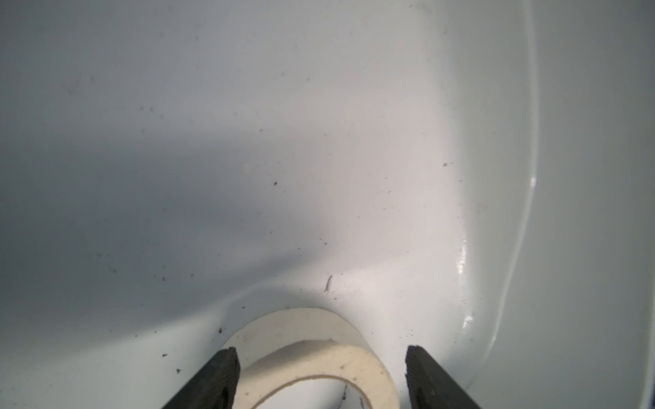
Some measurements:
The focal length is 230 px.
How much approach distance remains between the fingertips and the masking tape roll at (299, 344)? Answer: 0.4 inches
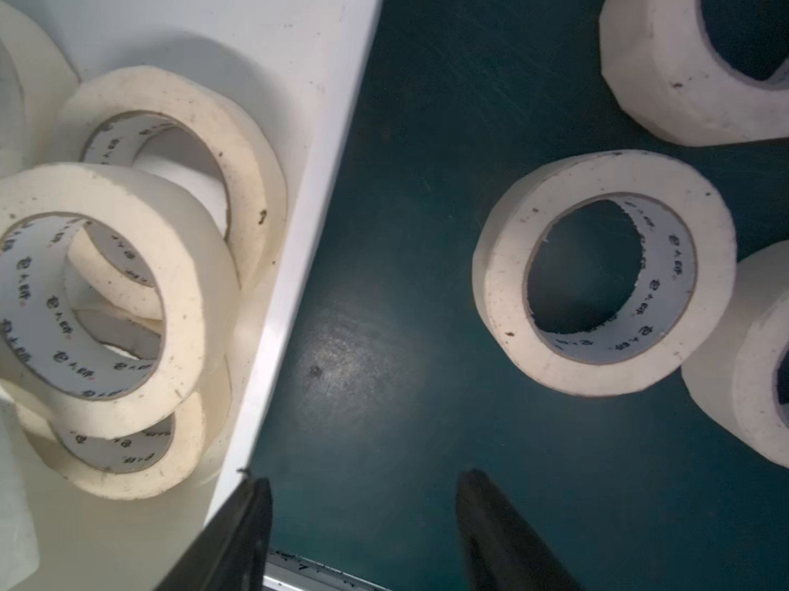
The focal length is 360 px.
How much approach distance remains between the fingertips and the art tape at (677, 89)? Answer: 4.7 inches
